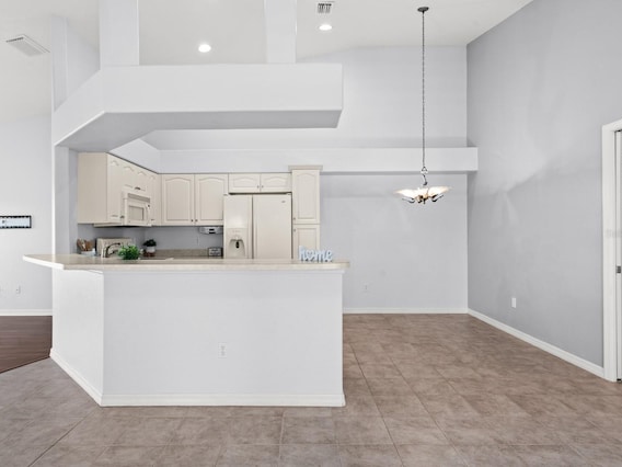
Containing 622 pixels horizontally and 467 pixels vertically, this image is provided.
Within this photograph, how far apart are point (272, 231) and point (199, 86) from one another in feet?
10.3

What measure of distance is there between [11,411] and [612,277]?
4.92 meters

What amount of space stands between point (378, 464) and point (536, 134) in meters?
4.07

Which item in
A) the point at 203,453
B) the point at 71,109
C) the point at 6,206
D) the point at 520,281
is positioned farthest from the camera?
the point at 6,206

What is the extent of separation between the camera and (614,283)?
3.69 m

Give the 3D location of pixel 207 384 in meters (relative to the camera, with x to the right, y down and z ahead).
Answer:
(-0.77, 1.13, 3.06)

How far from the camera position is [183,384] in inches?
120

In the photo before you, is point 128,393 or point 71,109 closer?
point 128,393

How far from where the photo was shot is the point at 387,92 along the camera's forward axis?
21.6ft

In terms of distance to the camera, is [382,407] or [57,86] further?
[57,86]

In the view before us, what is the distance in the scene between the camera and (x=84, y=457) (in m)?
2.28

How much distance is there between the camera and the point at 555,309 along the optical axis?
446cm

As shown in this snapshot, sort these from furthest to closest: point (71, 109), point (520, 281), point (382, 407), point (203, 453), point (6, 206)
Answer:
point (6, 206) → point (520, 281) → point (71, 109) → point (382, 407) → point (203, 453)

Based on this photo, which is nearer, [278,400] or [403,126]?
[278,400]

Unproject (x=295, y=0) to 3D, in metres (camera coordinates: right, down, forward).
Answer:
(-0.12, -1.75, 3.11)

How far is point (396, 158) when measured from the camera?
19.9 ft

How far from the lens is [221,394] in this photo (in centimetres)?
305

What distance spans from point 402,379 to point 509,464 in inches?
52.7

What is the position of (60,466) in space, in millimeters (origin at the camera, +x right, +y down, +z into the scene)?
(-1358, 1263, 2194)

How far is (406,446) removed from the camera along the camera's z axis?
246cm

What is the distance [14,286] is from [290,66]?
560cm

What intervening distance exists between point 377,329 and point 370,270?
1312 mm

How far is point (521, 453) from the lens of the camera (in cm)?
241
